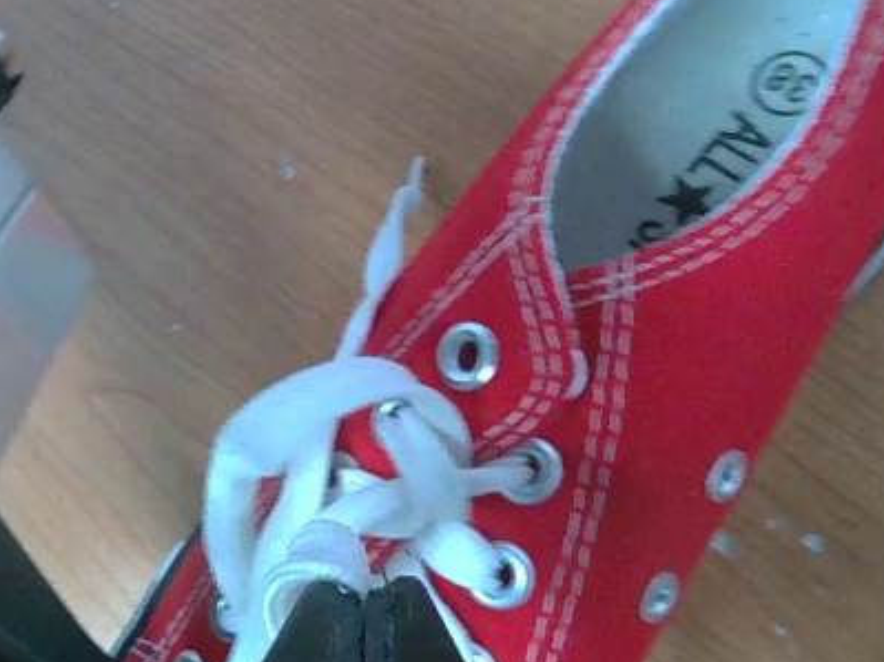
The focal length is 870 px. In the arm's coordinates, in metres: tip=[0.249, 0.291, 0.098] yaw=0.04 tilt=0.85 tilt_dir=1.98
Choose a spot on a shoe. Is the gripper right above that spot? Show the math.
Shoe: at (535, 423)
Going straight down, the gripper lands at: (360, 625)
Offset right in the picture: about 0.015 m
Offset up in the picture: about 0.026 m
Picture right, in the arm's axes = (cos(yaw), sin(yaw)) = (cos(0.04), sin(0.04)) = (0.999, 0.040)
Picture up, in the arm's axes = (-sin(yaw), cos(yaw)) = (-0.040, 0.999)
Move = offset right * picture right + offset up * picture up = 0.015 * (0.999, 0.040) + 0.026 * (-0.040, 0.999) = (0.014, 0.027) m
Target = tip + move = (0.249, 0.291) + (0.014, 0.027) = (0.263, 0.318) m
Length of the move = sqrt(0.014^2 + 0.027^2) = 0.030 m
Lined up (within 0.02 m)? 0.030 >= 0.02, so no
